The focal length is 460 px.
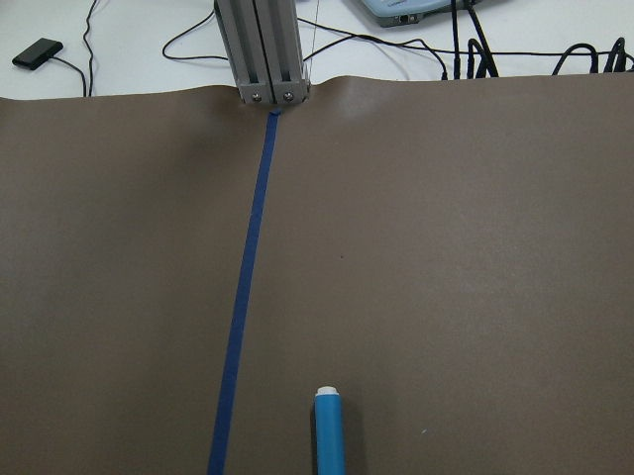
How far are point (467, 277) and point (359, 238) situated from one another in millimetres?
87

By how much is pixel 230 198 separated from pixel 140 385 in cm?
16.9

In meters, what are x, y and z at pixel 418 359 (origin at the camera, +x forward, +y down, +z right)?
(0.304, 0.082, 0.067)

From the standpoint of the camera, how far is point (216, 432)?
29.0 centimetres

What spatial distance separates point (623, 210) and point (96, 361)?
1.352 ft

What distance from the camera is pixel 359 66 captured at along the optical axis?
671mm

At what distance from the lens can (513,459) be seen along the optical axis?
264 mm

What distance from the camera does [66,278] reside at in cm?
37.1

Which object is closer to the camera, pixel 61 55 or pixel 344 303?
pixel 344 303

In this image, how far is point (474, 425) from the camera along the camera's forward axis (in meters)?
0.277

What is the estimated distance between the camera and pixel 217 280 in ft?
1.166

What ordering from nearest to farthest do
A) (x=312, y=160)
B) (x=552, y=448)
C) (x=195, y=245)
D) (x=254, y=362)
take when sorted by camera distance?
1. (x=552, y=448)
2. (x=254, y=362)
3. (x=195, y=245)
4. (x=312, y=160)

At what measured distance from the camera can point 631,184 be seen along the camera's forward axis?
368 mm

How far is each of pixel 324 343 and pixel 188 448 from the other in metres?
0.108

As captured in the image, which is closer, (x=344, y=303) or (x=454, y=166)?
(x=344, y=303)

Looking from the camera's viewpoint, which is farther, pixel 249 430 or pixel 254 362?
pixel 254 362

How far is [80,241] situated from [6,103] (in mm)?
255

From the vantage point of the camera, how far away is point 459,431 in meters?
0.276

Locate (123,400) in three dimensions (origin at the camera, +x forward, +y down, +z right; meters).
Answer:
(0.308, 0.111, -0.131)

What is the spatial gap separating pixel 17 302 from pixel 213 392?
0.611 feet

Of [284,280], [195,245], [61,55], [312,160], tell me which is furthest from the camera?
[61,55]

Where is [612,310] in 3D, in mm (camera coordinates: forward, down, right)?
(310, 50, 201)

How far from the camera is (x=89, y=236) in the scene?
0.395 m
